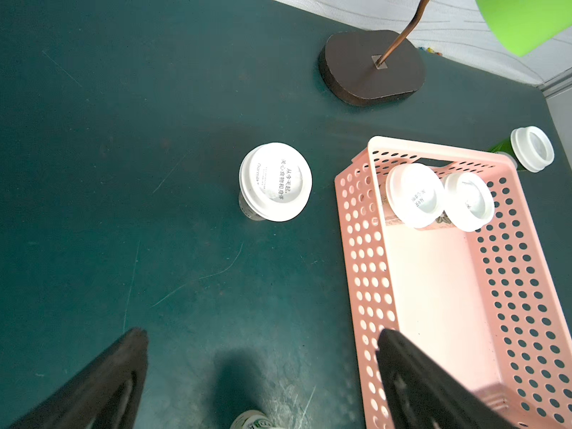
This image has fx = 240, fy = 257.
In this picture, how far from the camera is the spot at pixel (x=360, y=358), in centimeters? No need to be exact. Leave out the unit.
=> 29
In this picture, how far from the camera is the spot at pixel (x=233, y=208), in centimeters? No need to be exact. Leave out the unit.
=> 28
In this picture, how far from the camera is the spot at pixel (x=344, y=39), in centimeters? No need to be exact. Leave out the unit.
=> 39
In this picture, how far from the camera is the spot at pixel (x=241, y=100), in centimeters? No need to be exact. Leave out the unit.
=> 32
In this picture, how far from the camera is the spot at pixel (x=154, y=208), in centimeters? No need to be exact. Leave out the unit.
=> 25
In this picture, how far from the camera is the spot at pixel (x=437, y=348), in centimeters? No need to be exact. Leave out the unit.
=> 34
